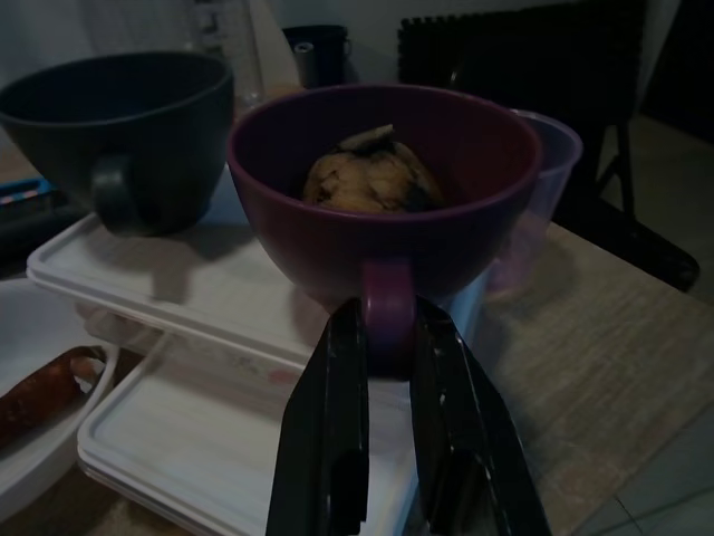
Q: How far away from the viewer does the purple cup at (385, 251) sit (inches)?
A: about 4 in
Q: How far away from the viewer does the surface at (566, 493) sit (inches)?
A: about 8 in
Q: How far away from the viewer does the surface at (359, 393) sit (inches)?
A: about 3 in
Q: How far away from the viewer does the surface at (59, 280) sit (inches)?
A: about 8 in
